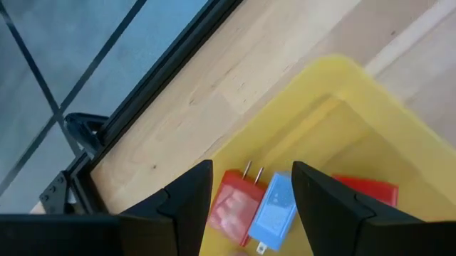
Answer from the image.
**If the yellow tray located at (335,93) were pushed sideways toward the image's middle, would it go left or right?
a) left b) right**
a

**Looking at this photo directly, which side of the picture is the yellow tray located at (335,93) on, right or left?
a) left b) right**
b

